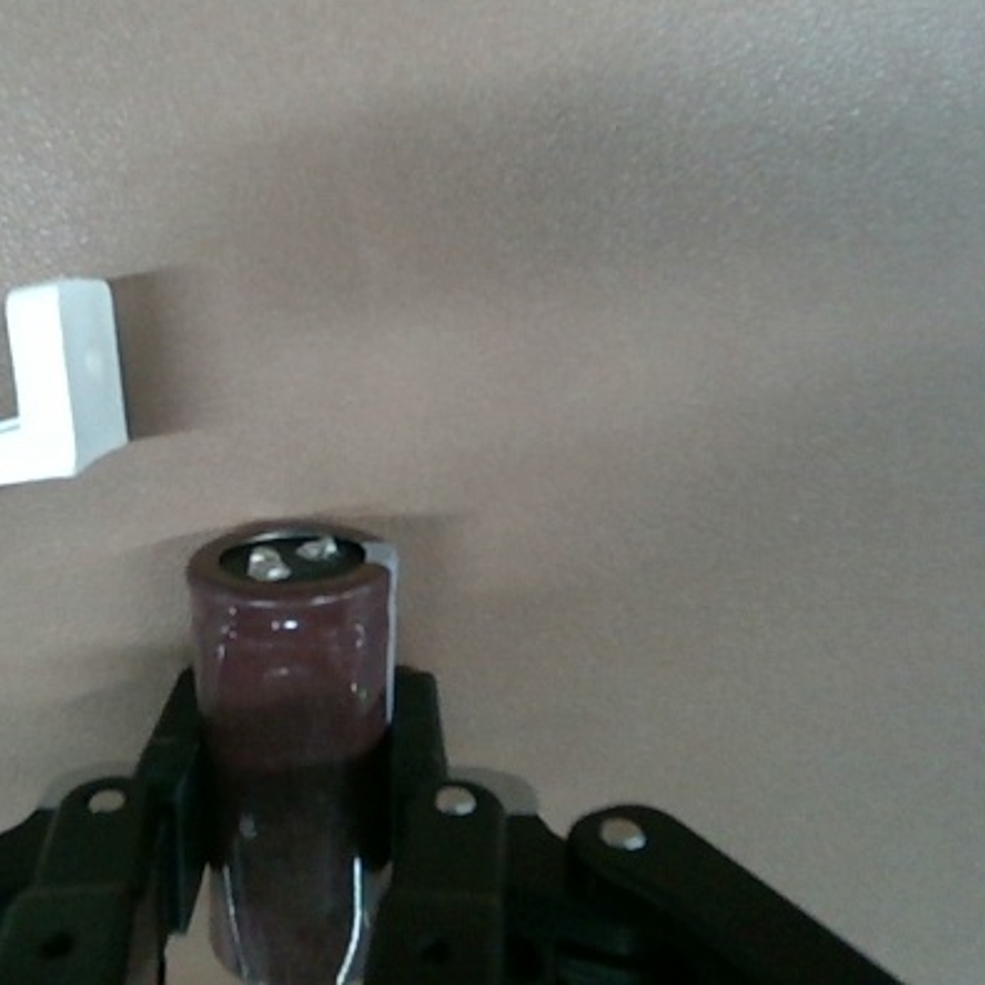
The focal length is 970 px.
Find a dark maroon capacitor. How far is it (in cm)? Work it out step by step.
Location: (293, 599)
Endpoints: (208, 753), (380, 753)
Size in pixels = 380 − 208 = 172 px
Actual size ≈ 2.3 cm
Depth = focal length × actual size / size in pixels = 970 × 2.3 / 172 = 13.0 cm
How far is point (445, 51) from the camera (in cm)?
14.1
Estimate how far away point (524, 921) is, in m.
0.11
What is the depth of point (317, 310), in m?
0.15
